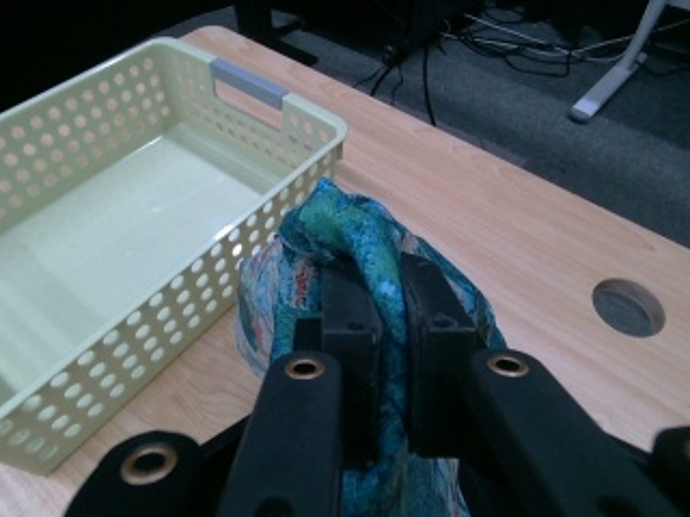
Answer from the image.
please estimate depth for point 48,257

35.2 centimetres

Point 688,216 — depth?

128.8 centimetres

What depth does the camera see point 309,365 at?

7.0 centimetres

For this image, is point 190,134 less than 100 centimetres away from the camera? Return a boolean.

true

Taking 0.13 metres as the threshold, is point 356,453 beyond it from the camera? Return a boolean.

false

